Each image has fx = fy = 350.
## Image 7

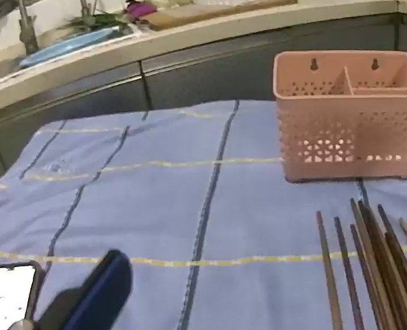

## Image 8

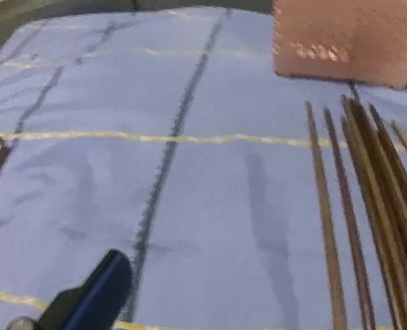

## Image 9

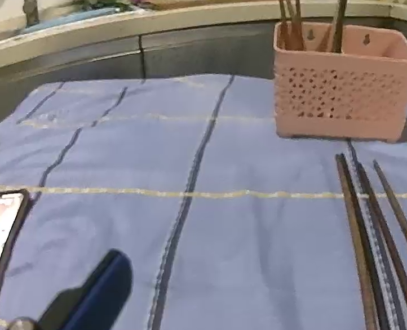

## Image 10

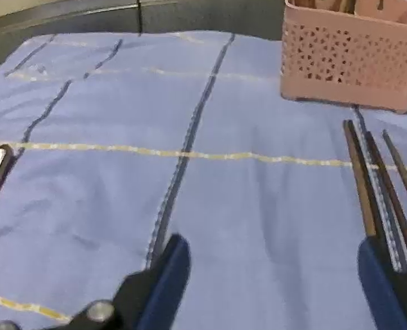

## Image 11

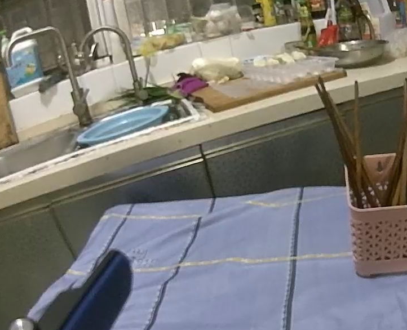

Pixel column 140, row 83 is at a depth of 1079 millimeters.
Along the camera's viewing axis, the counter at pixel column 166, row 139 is 741 millimeters out.
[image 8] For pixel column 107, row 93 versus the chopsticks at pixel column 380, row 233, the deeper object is pixel column 107, row 93.
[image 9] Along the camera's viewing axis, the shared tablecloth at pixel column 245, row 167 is 340 millimeters out.
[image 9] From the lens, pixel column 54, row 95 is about 568 millimeters away.
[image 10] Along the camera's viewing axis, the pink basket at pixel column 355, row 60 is 315 millimeters out.
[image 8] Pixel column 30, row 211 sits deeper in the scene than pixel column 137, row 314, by 55 millimeters.
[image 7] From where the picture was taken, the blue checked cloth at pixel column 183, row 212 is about 357 millimeters away.
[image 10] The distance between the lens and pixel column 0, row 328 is 73 millimeters.
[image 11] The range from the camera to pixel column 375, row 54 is 938 millimeters.
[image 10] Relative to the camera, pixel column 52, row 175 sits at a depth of 269 millimeters.
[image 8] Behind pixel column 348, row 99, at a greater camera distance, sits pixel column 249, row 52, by 80 millimeters.
